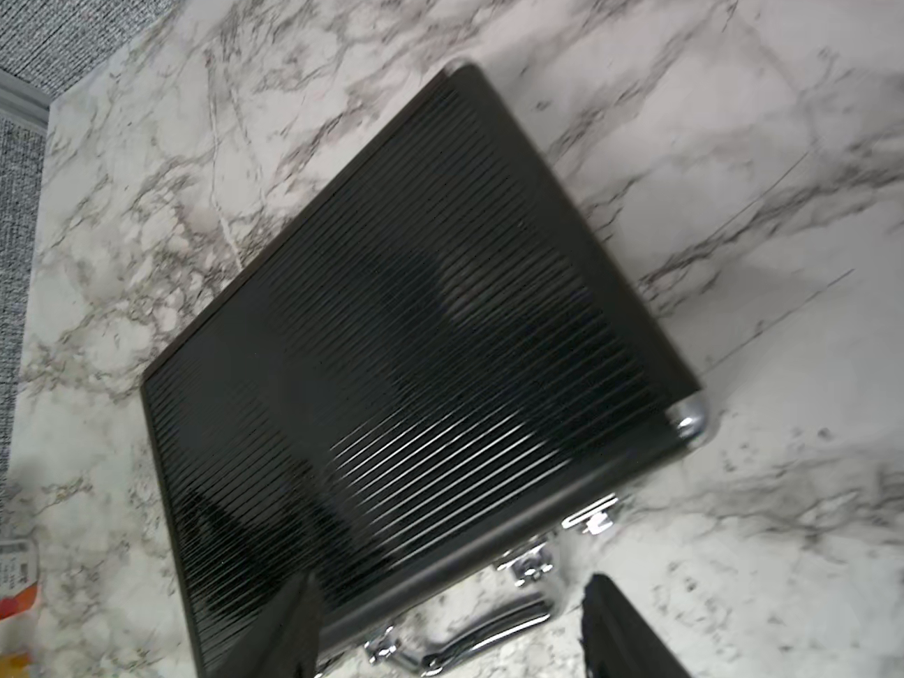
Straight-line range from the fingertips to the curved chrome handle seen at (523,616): 16.4 cm.
